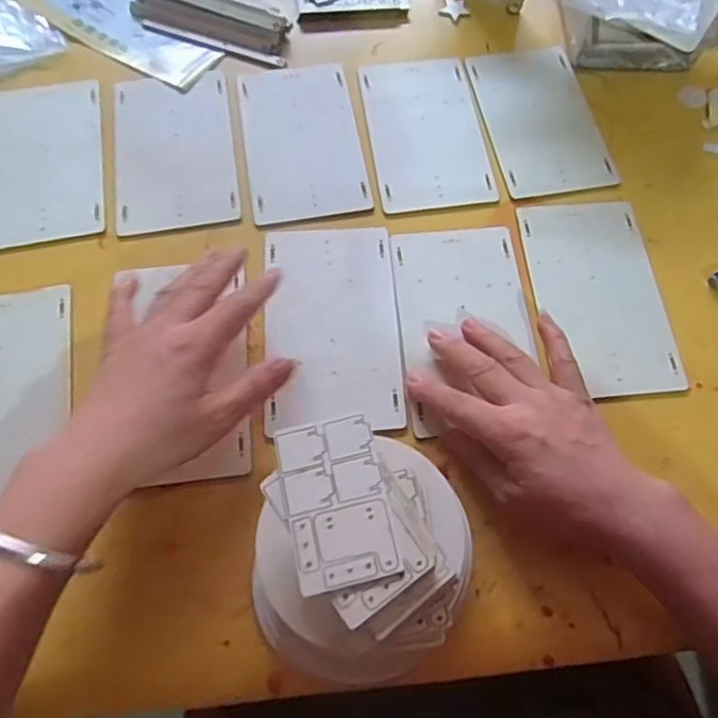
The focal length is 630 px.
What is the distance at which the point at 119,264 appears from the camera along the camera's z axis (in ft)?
1.670

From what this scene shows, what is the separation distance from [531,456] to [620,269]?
204 mm

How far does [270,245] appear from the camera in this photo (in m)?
0.507

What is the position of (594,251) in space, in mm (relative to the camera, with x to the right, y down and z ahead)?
(194, -89, 502)

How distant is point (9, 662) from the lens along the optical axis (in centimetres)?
31.6

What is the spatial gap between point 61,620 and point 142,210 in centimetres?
30.7

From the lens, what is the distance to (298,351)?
1.560ft

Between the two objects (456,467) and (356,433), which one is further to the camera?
(456,467)

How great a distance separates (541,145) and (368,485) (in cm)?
36.2

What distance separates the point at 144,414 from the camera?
0.369 m

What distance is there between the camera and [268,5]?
60.8 centimetres

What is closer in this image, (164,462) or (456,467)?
(164,462)

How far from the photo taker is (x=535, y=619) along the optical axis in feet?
1.342

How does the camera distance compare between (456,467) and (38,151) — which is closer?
(456,467)

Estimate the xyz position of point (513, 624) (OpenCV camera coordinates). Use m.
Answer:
(0.099, 0.167, 0.407)

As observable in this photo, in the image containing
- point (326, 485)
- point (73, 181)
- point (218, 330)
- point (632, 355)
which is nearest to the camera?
point (326, 485)

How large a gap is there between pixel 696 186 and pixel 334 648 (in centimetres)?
46.9

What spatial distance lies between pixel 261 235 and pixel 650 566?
0.360 m

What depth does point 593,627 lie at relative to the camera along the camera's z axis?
16.09 inches

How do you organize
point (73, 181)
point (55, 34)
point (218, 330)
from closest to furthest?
1. point (218, 330)
2. point (73, 181)
3. point (55, 34)

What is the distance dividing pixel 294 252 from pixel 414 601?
28.0 cm

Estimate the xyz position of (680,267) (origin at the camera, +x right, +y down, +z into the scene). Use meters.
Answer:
(0.265, -0.076, 0.500)

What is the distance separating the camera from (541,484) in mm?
374
